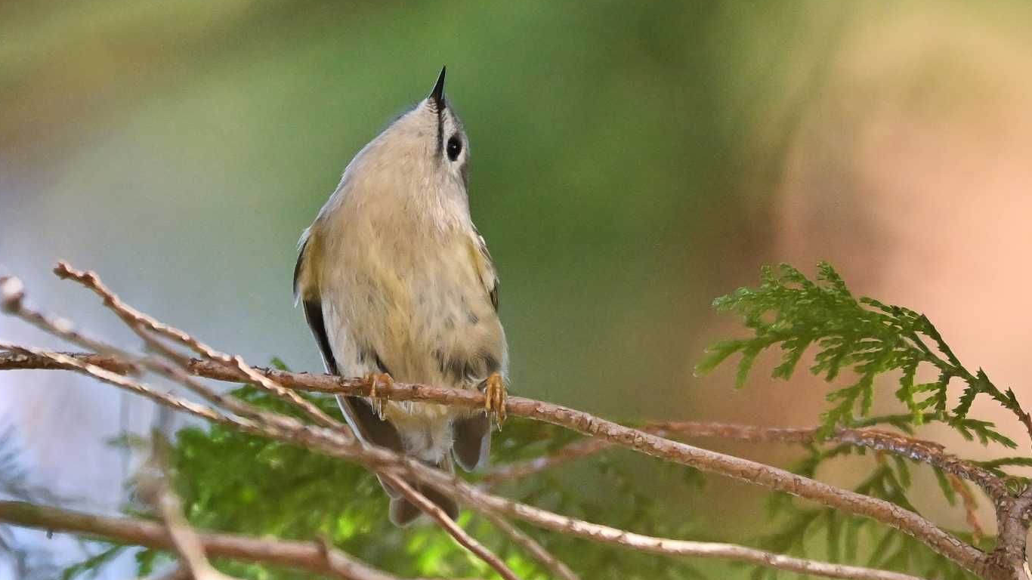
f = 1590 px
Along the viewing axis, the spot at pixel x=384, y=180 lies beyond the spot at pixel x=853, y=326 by 14.9 centimeters.
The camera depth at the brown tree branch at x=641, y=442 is 30.0 centimeters.
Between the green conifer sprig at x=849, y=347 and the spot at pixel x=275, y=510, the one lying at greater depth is the spot at pixel x=275, y=510.
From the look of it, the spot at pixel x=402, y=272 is 45.4 centimeters from the camera.
